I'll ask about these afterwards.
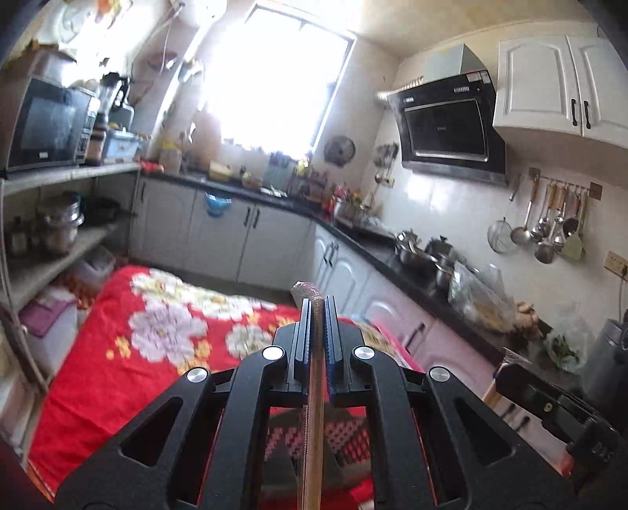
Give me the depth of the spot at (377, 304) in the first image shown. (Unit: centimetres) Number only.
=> 92
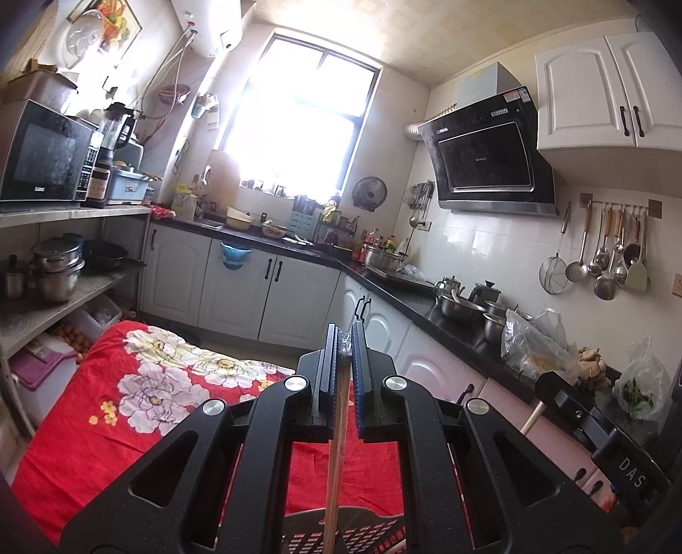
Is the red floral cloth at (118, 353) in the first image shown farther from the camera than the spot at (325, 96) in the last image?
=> no
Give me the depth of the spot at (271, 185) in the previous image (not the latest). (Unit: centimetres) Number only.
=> 208
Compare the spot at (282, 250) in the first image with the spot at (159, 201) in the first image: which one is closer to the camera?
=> spot at (159, 201) in the first image
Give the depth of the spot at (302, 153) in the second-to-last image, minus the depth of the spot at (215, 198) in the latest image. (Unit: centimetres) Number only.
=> 32
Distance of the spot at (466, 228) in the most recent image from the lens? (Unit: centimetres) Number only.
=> 147
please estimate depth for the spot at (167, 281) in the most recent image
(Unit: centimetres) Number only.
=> 137
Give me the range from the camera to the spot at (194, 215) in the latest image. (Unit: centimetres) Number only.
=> 165
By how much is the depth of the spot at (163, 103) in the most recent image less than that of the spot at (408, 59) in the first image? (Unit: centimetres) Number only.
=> 63
